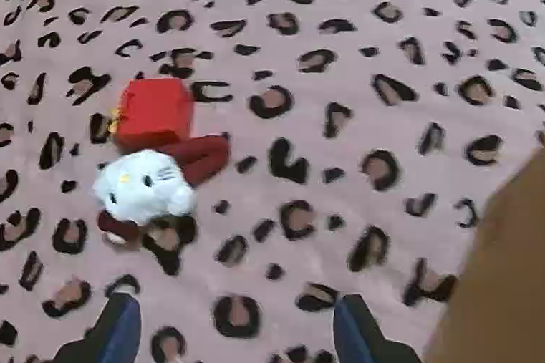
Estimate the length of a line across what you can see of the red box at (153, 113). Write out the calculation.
True size ~ 6.2 cm
Edges: (117, 113), (193, 113)
Size in the image = 193 - 117 = 76 px
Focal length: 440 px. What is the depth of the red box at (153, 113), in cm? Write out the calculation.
Depth = focal length * true size / size in the image = 440 * 6.2 / 76 = 35.9 cm
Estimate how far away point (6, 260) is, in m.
0.344
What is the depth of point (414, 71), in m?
0.371
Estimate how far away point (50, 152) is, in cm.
38.2
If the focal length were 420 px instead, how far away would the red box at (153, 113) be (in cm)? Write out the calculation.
Depth = focal length * true size / size in the image = 420 * 6.2 / 76 = 34.3 cm
